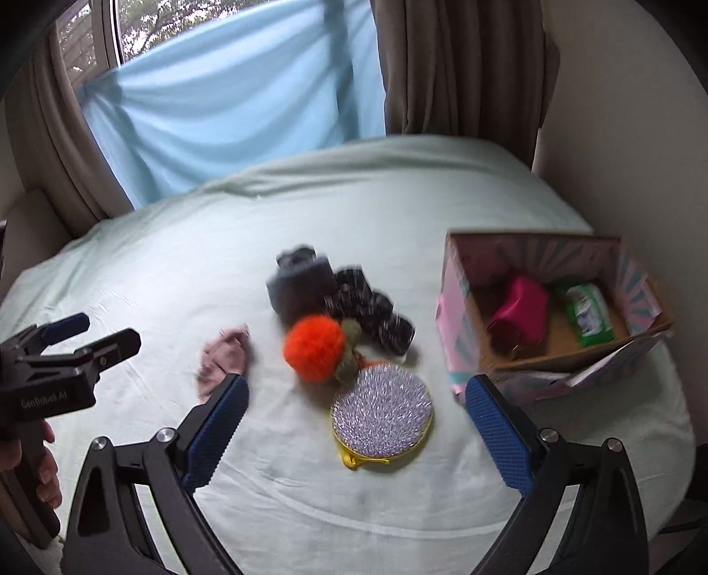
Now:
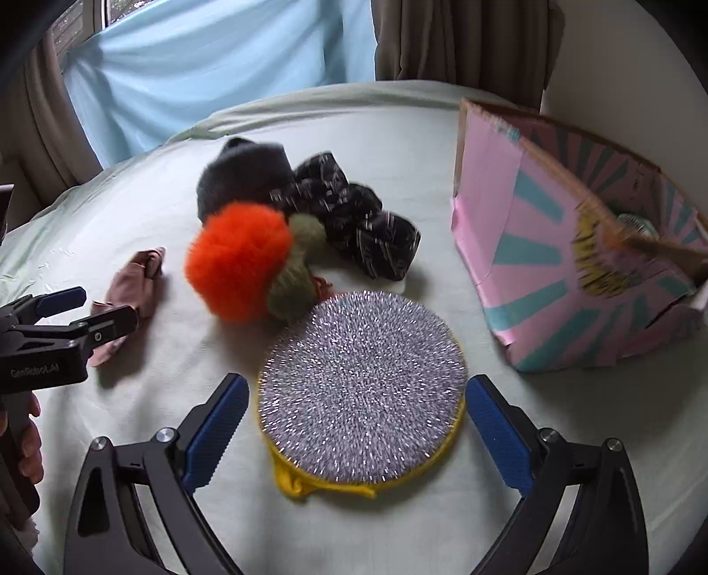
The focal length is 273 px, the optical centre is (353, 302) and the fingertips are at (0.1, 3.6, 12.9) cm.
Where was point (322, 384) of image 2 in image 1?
[364, 414]
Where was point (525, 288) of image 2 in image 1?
[463, 369]
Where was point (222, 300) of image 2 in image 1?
[310, 374]
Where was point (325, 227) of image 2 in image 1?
[360, 325]
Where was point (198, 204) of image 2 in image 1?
[270, 297]
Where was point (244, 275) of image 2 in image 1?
[324, 364]
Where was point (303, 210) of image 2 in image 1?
[347, 315]
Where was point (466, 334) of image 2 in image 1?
[437, 385]
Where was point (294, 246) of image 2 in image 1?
[346, 343]
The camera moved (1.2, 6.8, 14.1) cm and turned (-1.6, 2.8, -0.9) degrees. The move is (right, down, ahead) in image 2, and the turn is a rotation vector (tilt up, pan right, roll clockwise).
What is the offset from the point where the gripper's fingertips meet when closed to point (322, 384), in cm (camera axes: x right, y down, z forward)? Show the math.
Match in image 1: (364, 414)
Lens distortion: too large to triangulate
Estimated depth ~ 12.5 cm
Right of the camera ~ -1.5 cm
Down from the camera ~ 3.9 cm
Offset = (right, down, depth) - fingertips = (-1.5, 3.9, 12.5) - (0.1, 3.6, 12.9) = (-1.6, 0.3, -0.4) cm
If I closed now, would that point be between the fingertips? yes
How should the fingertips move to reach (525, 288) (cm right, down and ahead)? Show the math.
Match in image 1: (463, 369)
Lens distortion: too large to triangulate
Estimated depth ~ 11.0 cm
Right of the camera ~ 8.1 cm
Down from the camera ~ -0.7 cm
Offset = (right, down, depth) - fingertips = (8.1, -0.7, 11.0) - (0.1, 3.6, 12.9) = (8.0, -4.3, -1.9) cm
If I closed now, would that point be between the fingertips? no
